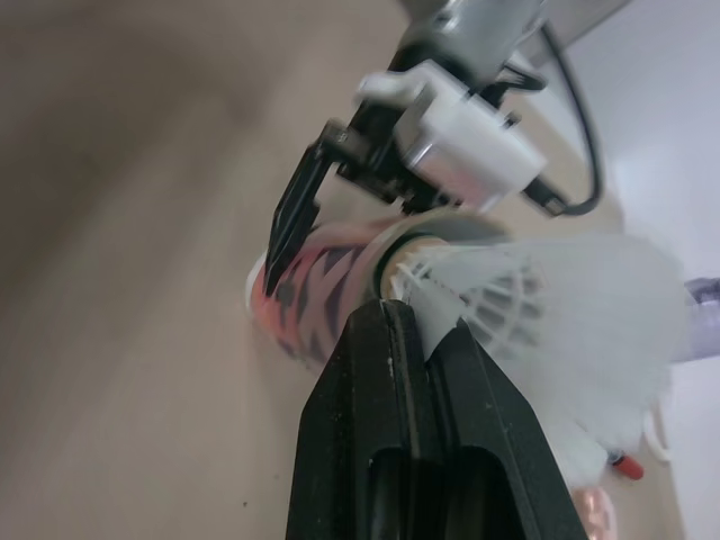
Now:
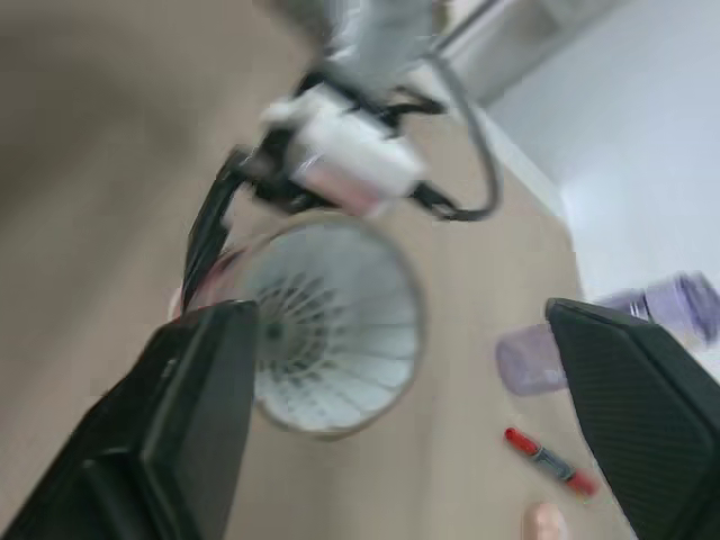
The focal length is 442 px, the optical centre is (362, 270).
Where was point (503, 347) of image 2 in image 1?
hidden
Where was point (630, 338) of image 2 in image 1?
on the gripper
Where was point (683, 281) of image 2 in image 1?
out of view
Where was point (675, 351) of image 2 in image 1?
on the gripper
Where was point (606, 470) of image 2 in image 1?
on the gripper
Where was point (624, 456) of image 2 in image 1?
on the gripper
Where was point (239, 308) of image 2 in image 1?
on the gripper
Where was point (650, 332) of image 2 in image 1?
on the gripper
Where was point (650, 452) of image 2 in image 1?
on the gripper
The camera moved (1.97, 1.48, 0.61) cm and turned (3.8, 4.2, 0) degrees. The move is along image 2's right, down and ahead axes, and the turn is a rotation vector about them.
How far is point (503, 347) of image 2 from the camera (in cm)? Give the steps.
Same point in image 1: hidden, so can't triangulate
Depth ≈ 46.5 cm
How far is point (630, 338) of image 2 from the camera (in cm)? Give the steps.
Same point in image 1: it moves with the camera, so can't triangulate
Depth ≈ 7.2 cm
